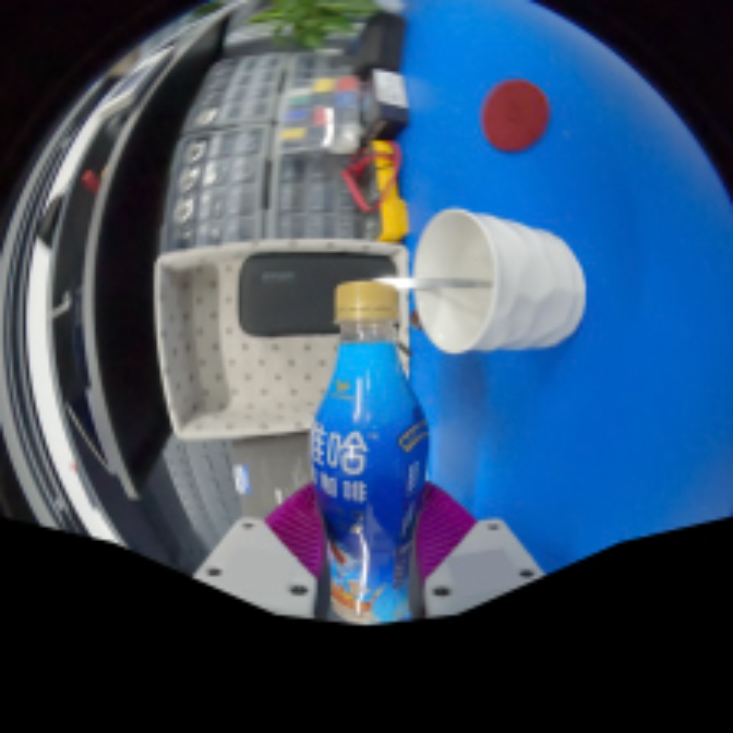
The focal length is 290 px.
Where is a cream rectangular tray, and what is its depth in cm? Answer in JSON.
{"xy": [256, 377], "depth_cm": 42.3}
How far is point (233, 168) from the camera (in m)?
0.359
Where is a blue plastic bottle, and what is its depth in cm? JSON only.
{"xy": [368, 459], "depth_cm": 9.3}
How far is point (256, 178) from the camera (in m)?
0.378
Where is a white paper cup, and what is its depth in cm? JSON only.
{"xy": [499, 279], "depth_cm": 11.5}
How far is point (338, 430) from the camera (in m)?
0.096
